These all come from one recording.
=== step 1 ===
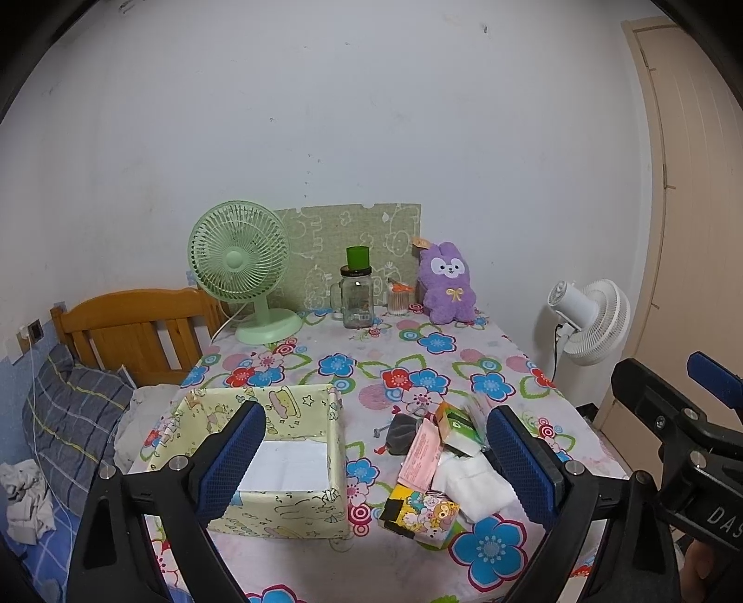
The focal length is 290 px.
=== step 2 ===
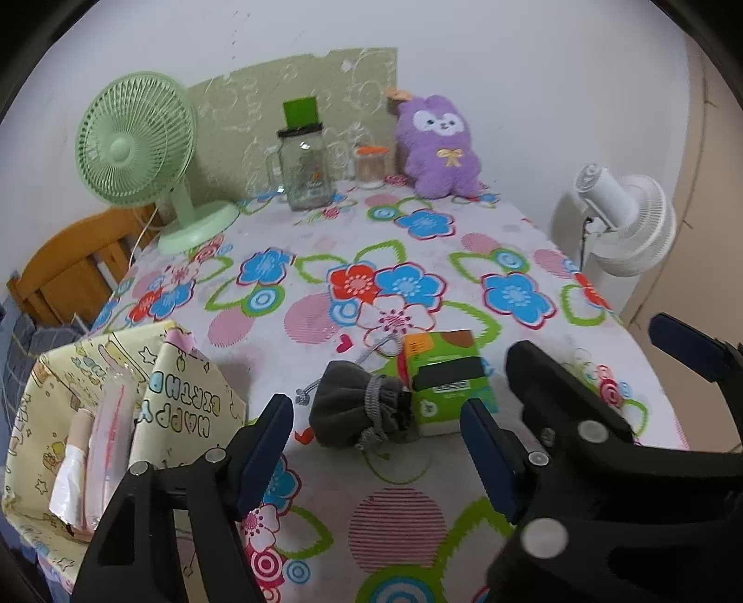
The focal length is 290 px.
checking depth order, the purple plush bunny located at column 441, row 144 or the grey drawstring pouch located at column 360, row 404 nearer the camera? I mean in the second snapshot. The grey drawstring pouch
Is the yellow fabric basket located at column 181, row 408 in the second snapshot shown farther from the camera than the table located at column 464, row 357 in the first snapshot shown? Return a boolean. False
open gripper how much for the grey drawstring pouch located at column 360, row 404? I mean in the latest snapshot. 6.3cm
